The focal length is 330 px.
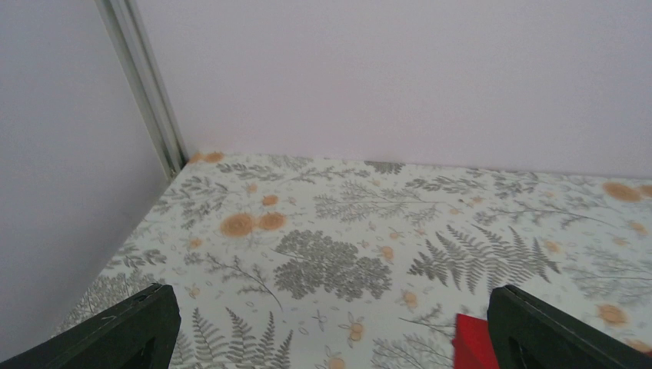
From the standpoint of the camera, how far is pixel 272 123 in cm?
48.0

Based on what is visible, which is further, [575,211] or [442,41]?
[575,211]

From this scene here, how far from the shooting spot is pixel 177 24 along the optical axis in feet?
1.324

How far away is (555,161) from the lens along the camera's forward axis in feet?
1.498

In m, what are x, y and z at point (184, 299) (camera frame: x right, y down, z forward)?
(-0.140, 0.113, 0.323)

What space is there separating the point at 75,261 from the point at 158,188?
0.522 feet

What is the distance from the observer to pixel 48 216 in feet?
1.072

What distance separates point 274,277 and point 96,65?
1.018ft

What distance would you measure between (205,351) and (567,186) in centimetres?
47.7

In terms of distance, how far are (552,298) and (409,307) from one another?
0.139 m

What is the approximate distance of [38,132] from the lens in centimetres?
30.9

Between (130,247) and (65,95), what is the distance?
172 mm

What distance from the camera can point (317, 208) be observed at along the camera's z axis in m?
0.419

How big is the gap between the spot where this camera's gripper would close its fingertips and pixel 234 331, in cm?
23.9

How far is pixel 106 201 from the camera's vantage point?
0.398 m

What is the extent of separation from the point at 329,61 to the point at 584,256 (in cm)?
36.1

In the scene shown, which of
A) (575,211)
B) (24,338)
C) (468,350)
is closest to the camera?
(468,350)

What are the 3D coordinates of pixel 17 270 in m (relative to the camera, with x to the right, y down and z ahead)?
(-0.282, 0.080, 0.300)

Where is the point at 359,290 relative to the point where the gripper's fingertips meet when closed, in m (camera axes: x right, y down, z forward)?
(0.030, 0.070, 0.232)

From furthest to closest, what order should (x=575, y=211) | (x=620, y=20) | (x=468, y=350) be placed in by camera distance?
(x=575, y=211), (x=620, y=20), (x=468, y=350)

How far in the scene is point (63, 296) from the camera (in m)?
0.345

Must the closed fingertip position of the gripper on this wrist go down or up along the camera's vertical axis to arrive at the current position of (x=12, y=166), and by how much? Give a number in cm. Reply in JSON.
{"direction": "up", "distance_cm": 4.9}

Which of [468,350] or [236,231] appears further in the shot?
[236,231]

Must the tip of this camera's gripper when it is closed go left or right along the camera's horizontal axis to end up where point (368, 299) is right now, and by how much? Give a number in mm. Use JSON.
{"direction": "right", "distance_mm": 38}

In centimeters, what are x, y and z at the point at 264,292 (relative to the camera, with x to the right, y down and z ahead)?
(-6.2, 10.7, 32.7)

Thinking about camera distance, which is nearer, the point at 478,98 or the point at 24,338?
the point at 24,338

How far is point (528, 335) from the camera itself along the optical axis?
0.078 m
